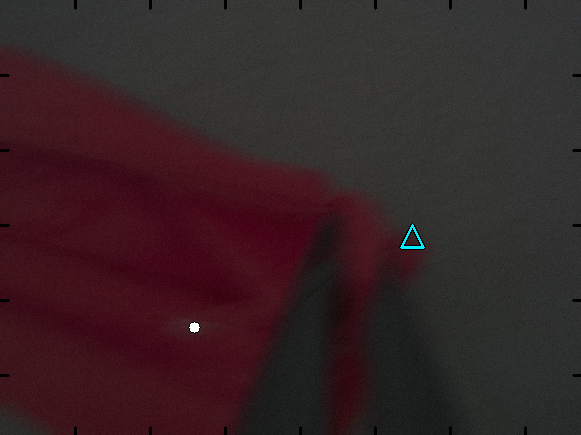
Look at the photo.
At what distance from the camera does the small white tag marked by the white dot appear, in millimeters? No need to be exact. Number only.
162

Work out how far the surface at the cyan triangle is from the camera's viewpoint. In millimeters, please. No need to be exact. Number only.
162

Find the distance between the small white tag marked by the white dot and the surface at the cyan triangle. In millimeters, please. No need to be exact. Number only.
108

